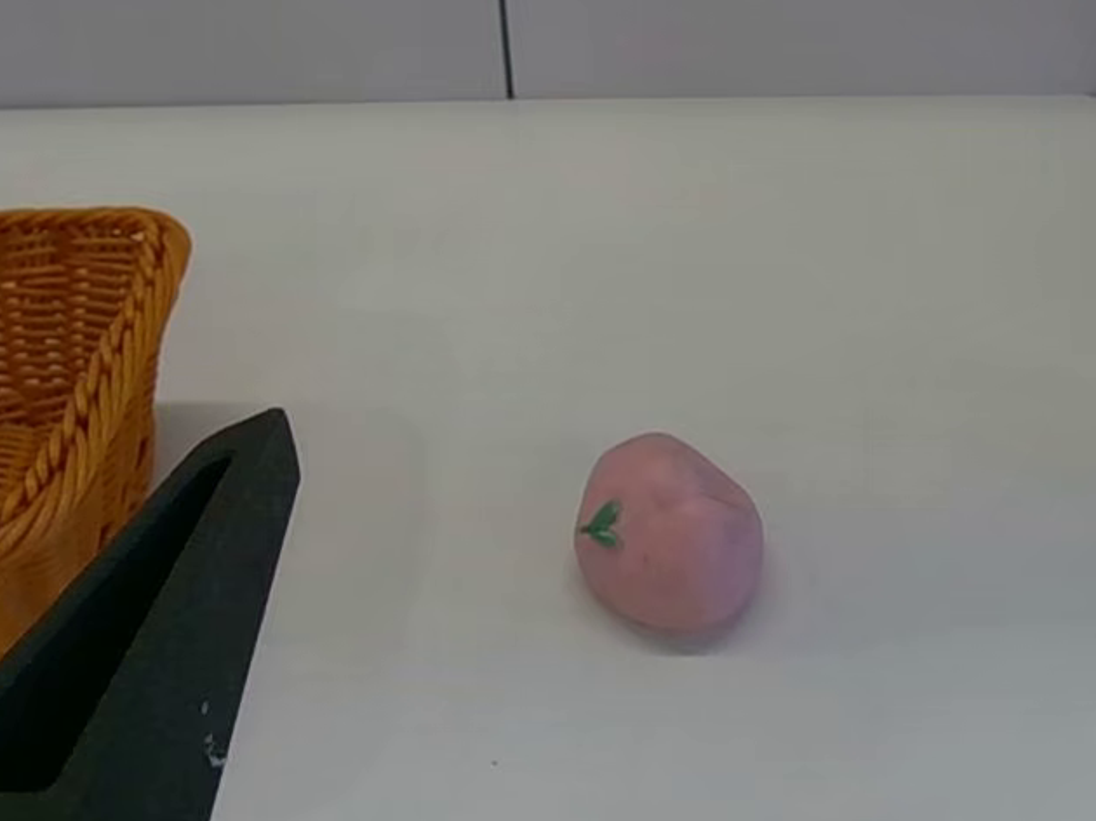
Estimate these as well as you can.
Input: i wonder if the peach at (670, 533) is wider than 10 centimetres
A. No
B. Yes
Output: A.
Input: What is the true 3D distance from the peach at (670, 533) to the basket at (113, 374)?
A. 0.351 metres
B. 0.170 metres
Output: B.
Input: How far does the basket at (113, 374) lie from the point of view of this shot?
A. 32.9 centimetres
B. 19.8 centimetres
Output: A.
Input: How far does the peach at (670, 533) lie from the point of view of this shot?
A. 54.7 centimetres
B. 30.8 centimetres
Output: B.
